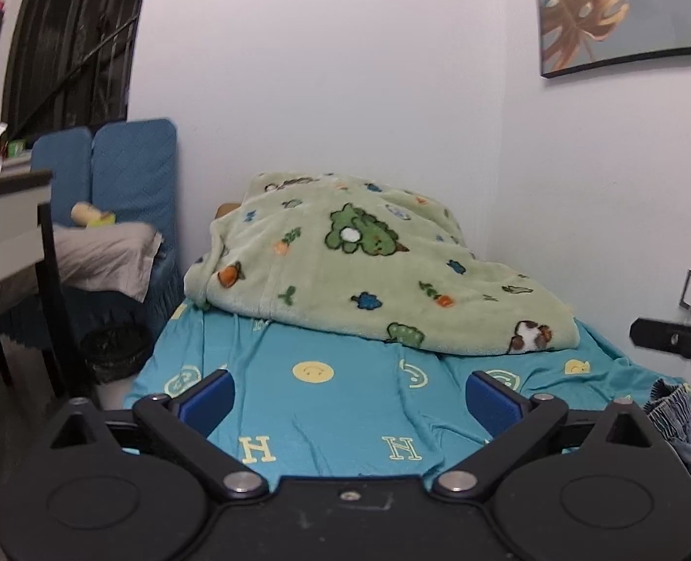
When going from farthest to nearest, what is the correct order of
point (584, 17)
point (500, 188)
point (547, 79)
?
1. point (500, 188)
2. point (547, 79)
3. point (584, 17)

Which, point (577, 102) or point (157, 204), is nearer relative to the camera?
point (577, 102)

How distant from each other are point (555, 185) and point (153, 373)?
1.20m

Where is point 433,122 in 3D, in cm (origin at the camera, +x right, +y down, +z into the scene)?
(33.3, -60.6, 127.7)

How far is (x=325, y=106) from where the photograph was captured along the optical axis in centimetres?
121.7

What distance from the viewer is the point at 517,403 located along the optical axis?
0.10 meters

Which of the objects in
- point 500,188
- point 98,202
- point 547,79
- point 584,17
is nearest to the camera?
point 584,17

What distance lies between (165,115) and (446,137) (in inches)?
42.65

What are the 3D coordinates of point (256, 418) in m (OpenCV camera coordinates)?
(-0.123, 0.190, 0.467)

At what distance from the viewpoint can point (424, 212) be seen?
1200mm

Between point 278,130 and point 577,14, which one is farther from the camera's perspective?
point 278,130

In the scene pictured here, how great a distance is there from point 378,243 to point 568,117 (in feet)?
2.47

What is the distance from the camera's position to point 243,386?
53.2 centimetres

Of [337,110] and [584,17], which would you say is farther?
[337,110]

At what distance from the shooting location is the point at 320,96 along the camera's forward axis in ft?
3.94

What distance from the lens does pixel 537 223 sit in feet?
3.70

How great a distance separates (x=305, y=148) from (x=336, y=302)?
74.9 cm

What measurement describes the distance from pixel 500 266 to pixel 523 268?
29.5 centimetres

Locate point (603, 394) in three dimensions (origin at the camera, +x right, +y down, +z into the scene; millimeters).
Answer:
(473, 206, 520)

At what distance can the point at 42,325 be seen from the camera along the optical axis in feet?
2.72

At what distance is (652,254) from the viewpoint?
2.065 ft

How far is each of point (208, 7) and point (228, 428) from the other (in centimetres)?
143.0

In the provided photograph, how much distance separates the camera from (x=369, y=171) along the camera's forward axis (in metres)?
1.31
